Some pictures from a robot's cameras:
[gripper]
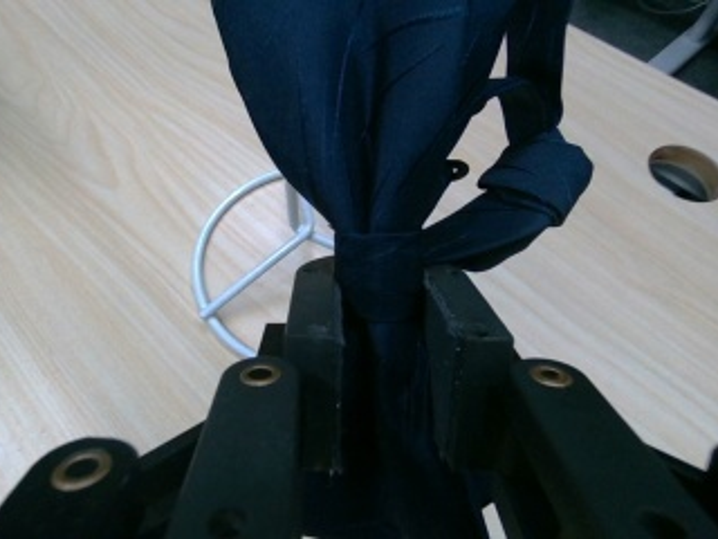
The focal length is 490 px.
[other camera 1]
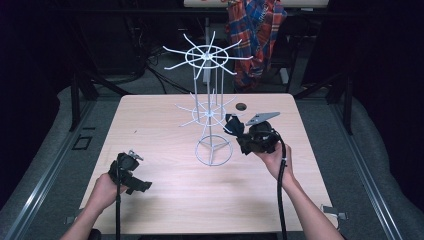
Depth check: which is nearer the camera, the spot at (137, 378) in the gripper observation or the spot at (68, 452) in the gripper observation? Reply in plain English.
That would be the spot at (68, 452) in the gripper observation.

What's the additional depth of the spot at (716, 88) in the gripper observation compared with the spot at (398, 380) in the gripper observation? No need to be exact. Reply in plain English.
I'd say 122 centimetres.

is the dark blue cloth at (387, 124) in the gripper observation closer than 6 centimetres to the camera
no

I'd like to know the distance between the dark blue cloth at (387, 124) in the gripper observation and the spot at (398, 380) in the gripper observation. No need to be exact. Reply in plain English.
Roughly 5 centimetres.

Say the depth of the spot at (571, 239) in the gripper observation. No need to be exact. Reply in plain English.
30 centimetres, roughly.

